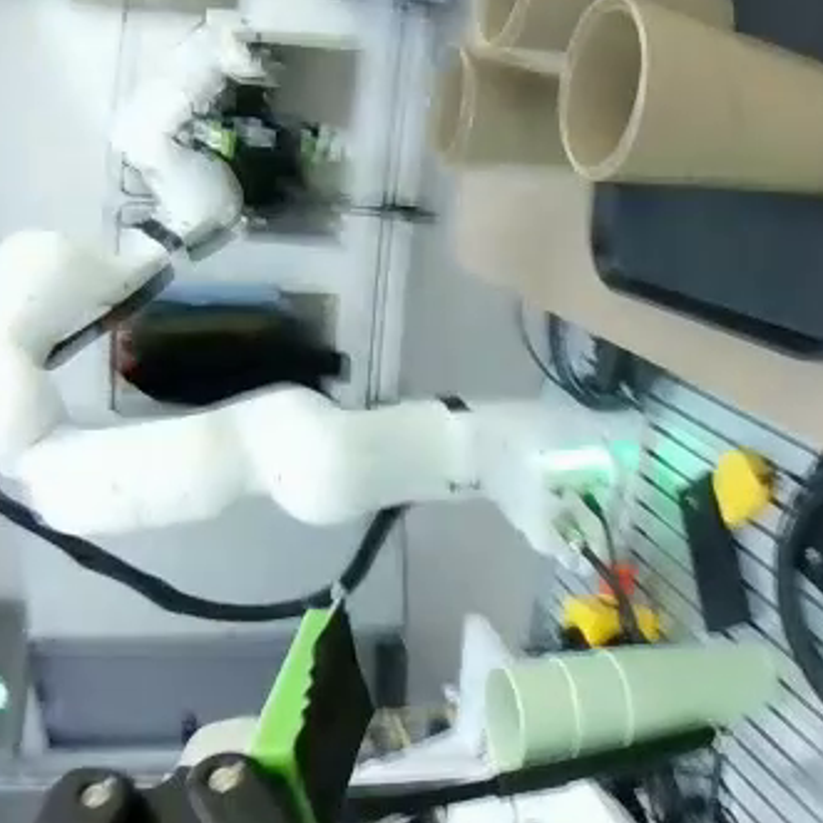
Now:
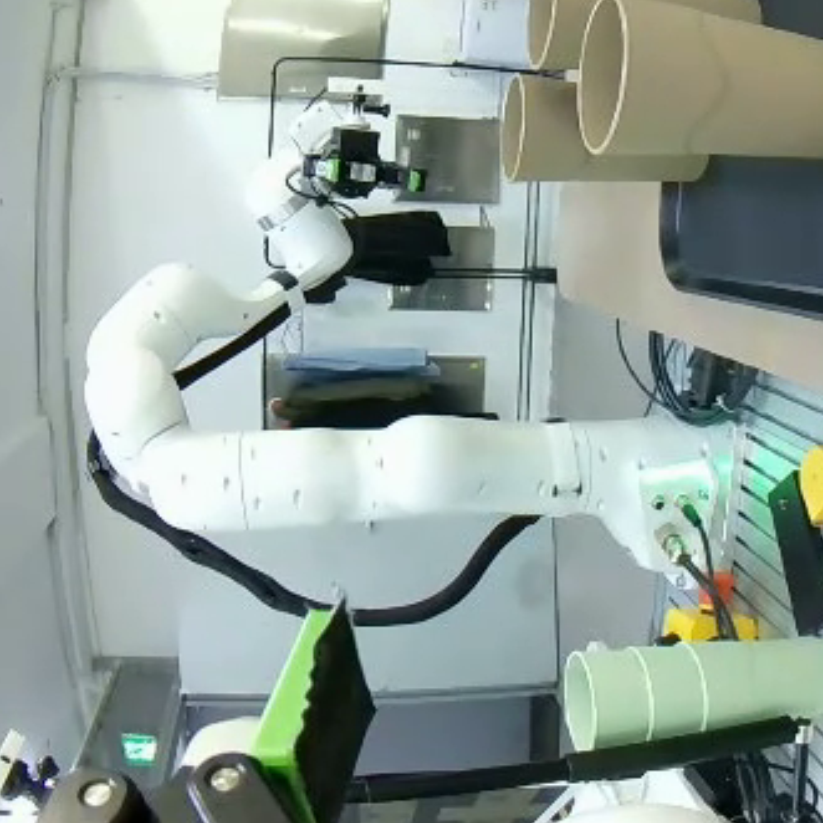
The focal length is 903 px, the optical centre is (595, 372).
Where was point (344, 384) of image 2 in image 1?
[193, 317]
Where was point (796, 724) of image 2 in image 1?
[715, 732]
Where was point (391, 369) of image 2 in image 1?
[242, 304]
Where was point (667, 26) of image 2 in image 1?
[684, 48]
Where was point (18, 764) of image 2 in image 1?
out of view
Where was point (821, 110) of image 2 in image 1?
out of view
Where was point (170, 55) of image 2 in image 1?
out of view
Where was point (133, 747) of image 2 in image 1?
out of view
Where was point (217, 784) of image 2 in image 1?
on the gripper
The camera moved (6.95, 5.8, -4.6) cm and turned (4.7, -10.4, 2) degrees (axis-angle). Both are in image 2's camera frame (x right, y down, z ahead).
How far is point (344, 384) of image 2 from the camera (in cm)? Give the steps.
In image 1: (193, 317)
Lens distortion: too large to triangulate
Depth by eye ~ 398.1 cm
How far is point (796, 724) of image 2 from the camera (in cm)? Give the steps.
In image 1: (715, 732)
Lens distortion: too large to triangulate
Depth by eye ~ 70.8 cm
